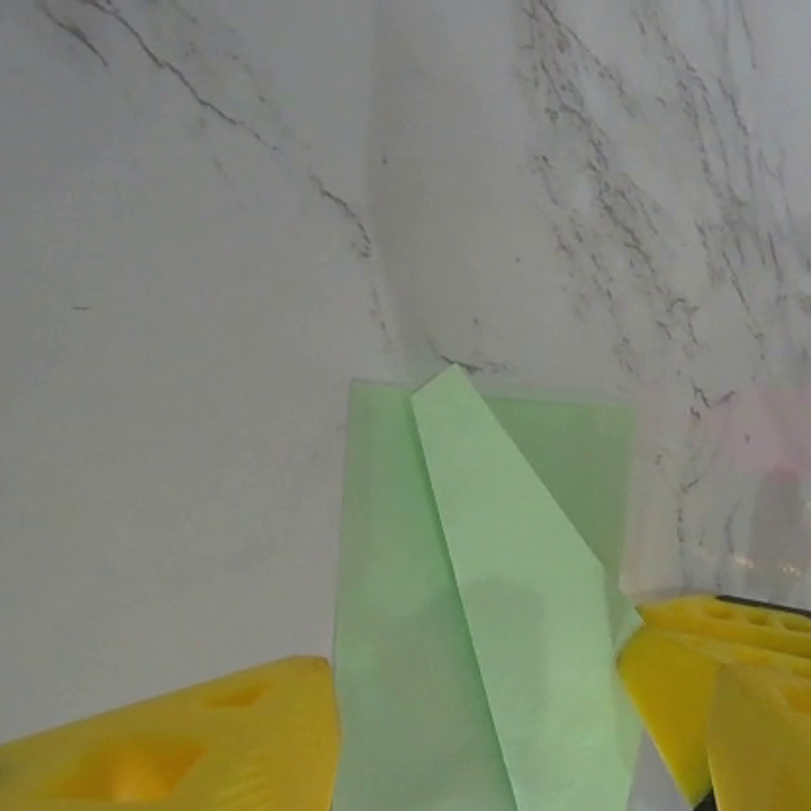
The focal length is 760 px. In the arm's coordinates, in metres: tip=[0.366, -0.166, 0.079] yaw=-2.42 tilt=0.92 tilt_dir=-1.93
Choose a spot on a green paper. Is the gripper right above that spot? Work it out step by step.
Green paper: pixel (547, 611)
Where the gripper would land: (246, 588)
Offset right in the picture ≈ 0.079 m
Offset up in the picture ≈ -0.021 m
Picture right, in the arm's axes = (cos(yaw), sin(yaw)) = (cos(-2.42), sin(-2.42)) = (-0.751, -0.661)
Picture up, in the arm's axes = (-sin(yaw), cos(yaw)) = (0.661, -0.751)
Move = offset right · picture right + offset up · picture up = 0.079 · (-0.751, -0.661) + (-0.021) · (0.661, -0.751) = (-0.073, -0.036) m
Target = tip + move = (0.366, -0.166) + (-0.073, -0.036) = (0.293, -0.202) m
Length of the move = √((-0.073)² + (-0.036)²) = 0.081 m
Lined up (within 0.02 m)? 0.081 ≥ 0.02, so no
